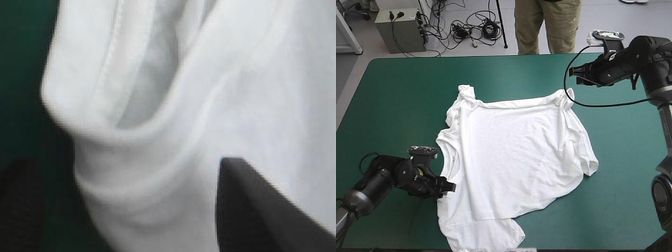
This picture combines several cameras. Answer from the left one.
forward distance from the jaw tips along the tool axis to the T-shirt at pixel (x=142, y=101): 2 cm
